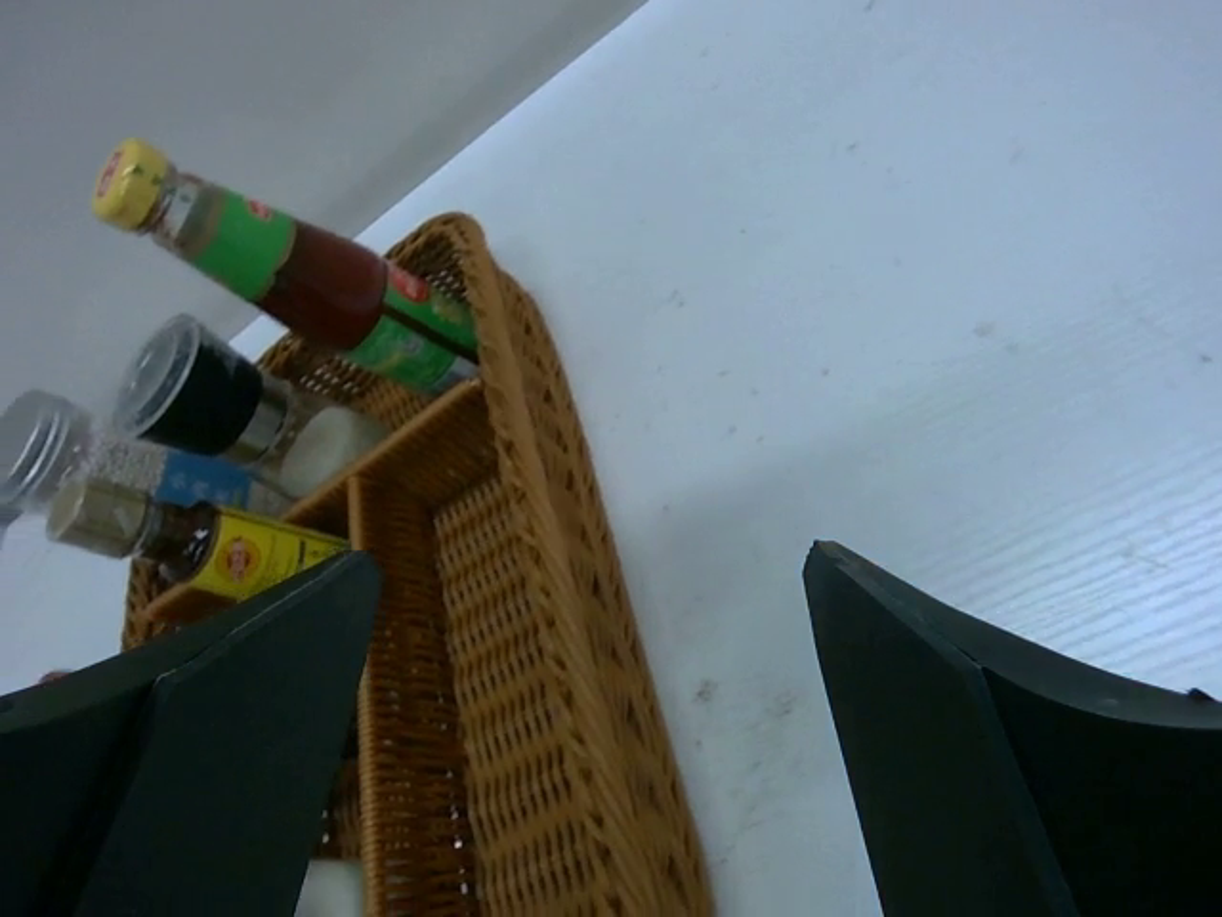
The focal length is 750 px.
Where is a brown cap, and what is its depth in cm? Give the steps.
Pixel: (96, 514)
Endpoints: (88, 548), (107, 482)
Size in the image = √((107 - 88)² + (548 - 482)²) = 69 px
True size ≈ 2.6 cm
Depth = focal length · true size / size in the image = 750 · 2.6 / 69 = 28.3 cm
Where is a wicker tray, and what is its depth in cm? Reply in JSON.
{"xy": [510, 784], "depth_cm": 30.6}
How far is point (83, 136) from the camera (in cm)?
50.0
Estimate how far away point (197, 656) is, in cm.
9.0
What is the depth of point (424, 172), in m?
0.585
